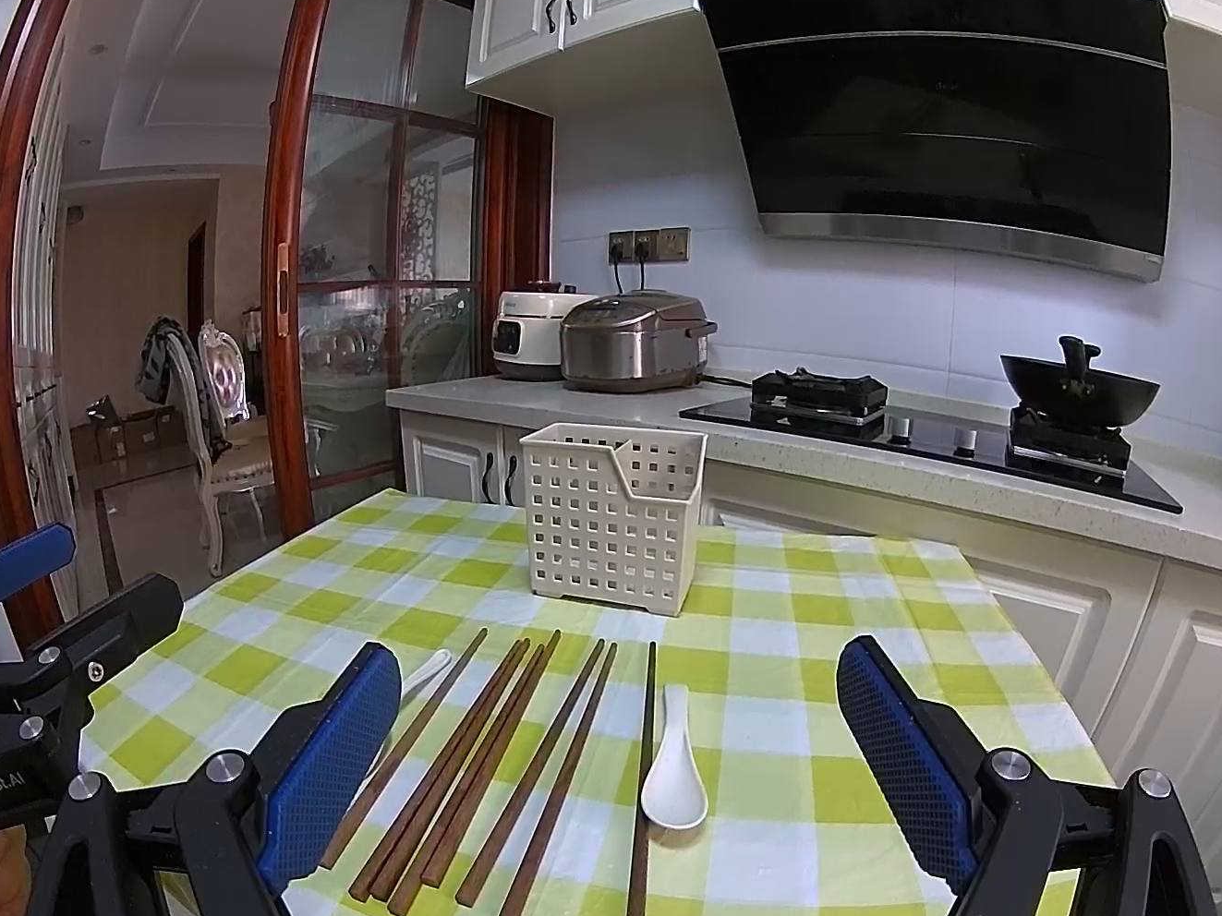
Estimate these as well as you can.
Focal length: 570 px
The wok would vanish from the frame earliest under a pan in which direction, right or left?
left
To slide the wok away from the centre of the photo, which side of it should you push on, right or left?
left
